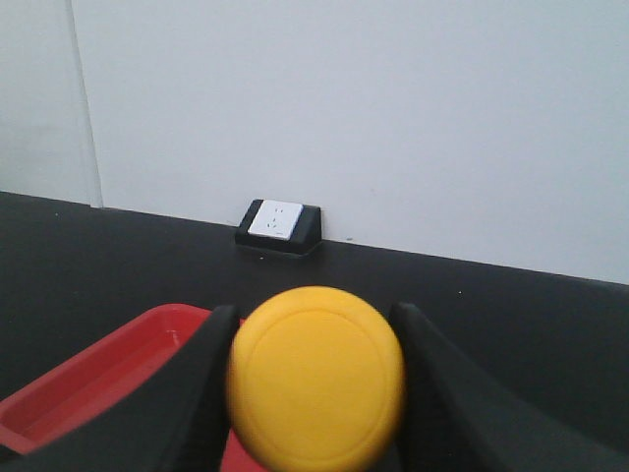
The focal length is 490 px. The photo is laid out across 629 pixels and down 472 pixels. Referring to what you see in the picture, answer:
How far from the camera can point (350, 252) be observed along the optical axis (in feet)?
3.004

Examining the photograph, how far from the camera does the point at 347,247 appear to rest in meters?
0.937

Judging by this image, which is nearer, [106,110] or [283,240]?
[283,240]

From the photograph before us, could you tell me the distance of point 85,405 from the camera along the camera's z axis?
517 millimetres

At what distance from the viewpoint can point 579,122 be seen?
2.422 ft

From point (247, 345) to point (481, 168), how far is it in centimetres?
78.0

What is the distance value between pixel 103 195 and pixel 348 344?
1.211m

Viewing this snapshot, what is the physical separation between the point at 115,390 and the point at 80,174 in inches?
31.94

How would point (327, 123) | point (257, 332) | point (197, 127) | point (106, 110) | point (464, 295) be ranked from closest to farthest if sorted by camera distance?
point (257, 332) → point (464, 295) → point (327, 123) → point (197, 127) → point (106, 110)

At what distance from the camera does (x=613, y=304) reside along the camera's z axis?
720mm

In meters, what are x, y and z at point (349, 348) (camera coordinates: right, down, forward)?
(0.008, 0.027, 0.102)

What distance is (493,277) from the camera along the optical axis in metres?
0.807

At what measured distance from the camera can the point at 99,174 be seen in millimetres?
1177

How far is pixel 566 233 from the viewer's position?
0.796 meters

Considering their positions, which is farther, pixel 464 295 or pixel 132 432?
pixel 464 295

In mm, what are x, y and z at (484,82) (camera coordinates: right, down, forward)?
(272, -218, 772)

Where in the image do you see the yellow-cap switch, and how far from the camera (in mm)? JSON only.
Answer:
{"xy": [314, 378], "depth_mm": 98}

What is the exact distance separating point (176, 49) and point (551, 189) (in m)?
0.741
